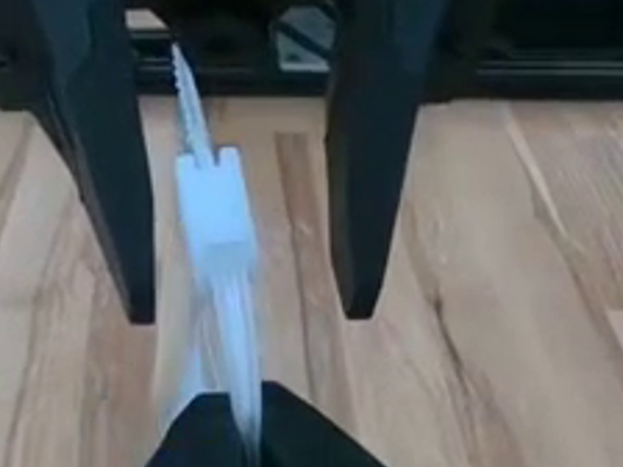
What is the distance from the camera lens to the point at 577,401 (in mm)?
421

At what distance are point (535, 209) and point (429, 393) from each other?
0.175 m

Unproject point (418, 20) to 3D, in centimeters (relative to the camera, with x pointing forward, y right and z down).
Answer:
(15.2, 1.6, -3.4)

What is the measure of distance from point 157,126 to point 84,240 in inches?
5.20

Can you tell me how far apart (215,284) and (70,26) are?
0.185ft

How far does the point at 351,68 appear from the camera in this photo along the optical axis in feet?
0.486

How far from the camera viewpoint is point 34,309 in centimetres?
43.6

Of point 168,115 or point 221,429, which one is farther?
point 168,115

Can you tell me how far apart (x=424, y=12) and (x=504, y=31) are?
0.058m

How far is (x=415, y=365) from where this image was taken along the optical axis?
1.415 ft

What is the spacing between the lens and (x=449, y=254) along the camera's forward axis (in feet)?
1.660

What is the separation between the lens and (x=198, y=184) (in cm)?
12.5

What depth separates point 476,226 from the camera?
20.92 inches

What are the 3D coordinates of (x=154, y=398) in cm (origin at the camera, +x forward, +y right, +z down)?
(39.6, -7.0, 7.4)

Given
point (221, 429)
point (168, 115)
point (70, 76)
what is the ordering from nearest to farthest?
point (221, 429)
point (70, 76)
point (168, 115)

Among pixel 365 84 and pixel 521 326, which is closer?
pixel 365 84

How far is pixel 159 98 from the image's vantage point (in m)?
0.622

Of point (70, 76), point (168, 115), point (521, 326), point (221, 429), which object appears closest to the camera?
point (221, 429)

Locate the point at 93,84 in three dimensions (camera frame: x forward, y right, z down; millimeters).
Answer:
(140, -34, -23)

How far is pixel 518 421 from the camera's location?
0.408 m

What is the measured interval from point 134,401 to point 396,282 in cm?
15.8

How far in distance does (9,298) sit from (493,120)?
1.154ft
